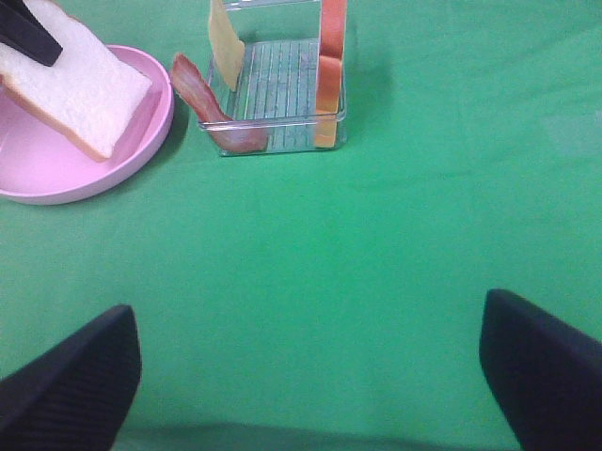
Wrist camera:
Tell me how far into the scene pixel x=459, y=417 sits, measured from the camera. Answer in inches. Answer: Approx. 11.5 in.
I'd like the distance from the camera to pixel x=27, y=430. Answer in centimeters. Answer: Approx. 7.5 cm.
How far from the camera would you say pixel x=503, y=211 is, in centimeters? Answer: Approx. 37.0 cm.
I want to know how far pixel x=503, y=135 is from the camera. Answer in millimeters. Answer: Approx. 413 mm.
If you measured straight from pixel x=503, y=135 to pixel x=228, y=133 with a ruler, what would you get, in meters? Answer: Approx. 0.241 m.
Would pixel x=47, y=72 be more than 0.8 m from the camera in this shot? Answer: No.
